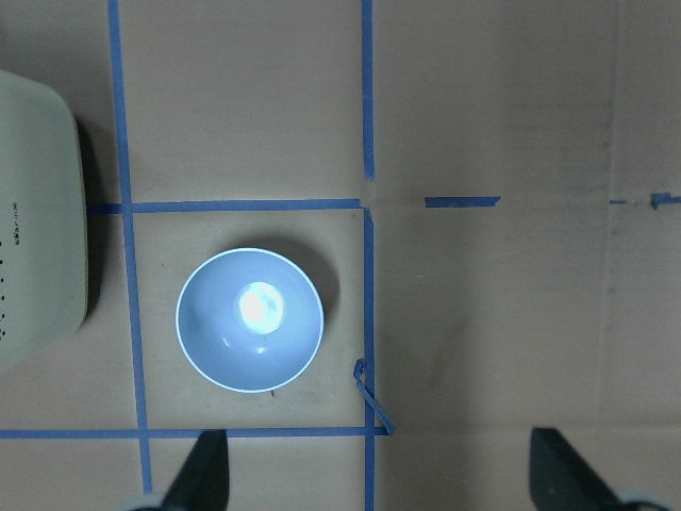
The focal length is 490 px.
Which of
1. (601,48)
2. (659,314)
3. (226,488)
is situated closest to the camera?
(226,488)

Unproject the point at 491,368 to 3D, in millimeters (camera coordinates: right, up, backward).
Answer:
(150, -118, -507)

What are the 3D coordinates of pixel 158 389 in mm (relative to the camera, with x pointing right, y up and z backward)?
(-196, -141, -516)

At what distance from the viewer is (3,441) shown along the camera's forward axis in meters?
0.523

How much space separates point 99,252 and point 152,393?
156mm

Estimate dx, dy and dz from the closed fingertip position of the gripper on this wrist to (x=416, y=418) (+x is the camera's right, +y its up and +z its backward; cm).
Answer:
(6.3, -11.4, -35.5)

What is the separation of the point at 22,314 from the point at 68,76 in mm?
233

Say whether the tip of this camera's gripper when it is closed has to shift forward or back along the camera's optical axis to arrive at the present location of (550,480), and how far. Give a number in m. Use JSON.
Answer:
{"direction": "back", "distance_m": 0.030}

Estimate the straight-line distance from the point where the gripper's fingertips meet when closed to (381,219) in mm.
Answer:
342

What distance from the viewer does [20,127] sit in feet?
1.259

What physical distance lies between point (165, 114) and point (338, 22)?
18.8cm

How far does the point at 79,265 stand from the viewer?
1.526ft

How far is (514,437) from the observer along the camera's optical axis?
0.517 m

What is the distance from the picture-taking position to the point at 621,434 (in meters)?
0.515

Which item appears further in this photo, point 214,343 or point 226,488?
point 214,343

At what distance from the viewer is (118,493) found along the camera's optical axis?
53.0 centimetres

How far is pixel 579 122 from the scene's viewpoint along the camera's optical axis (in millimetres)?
472

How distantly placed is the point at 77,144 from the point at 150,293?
0.158 metres

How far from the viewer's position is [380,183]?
0.483m

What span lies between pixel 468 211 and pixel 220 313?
0.873 ft

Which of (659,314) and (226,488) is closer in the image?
(226,488)

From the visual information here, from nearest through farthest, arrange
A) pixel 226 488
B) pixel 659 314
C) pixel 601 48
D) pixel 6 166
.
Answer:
pixel 226 488 → pixel 6 166 → pixel 601 48 → pixel 659 314

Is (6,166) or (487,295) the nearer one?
(6,166)

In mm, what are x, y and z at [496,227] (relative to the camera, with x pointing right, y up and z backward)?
(150, 27, -487)

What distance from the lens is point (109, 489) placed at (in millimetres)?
530

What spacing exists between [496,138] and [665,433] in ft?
1.174

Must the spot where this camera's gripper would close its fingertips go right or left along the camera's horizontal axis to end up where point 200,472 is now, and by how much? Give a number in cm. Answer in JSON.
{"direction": "left", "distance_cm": 4.7}
